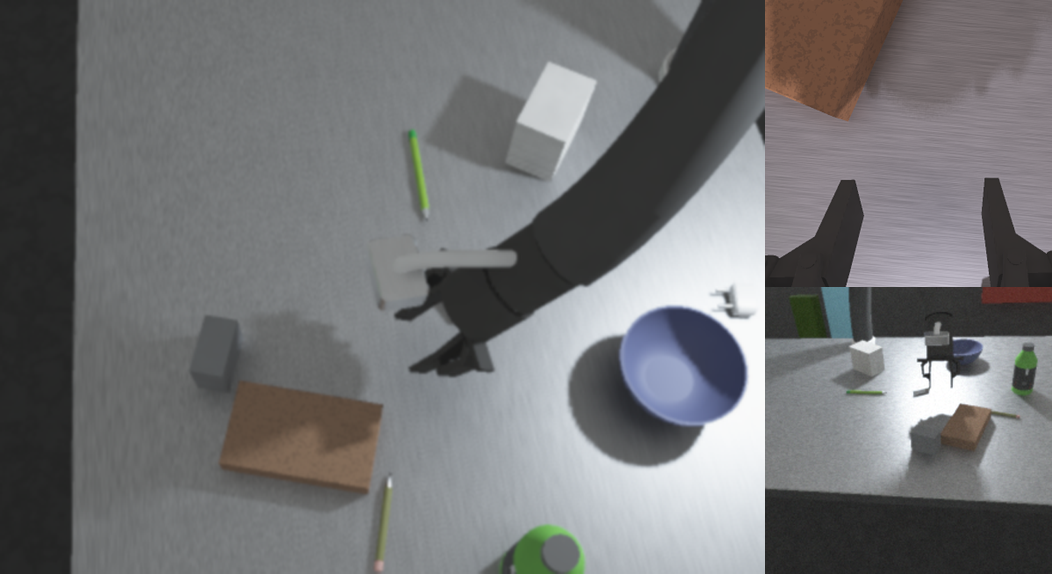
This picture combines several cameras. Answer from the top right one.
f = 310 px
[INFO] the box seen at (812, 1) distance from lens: 17.0 cm
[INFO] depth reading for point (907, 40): 19.1 cm
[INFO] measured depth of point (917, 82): 18.9 cm
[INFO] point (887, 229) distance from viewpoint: 18.9 cm
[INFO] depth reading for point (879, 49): 19.0 cm
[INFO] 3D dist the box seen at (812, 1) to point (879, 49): 4.3 cm
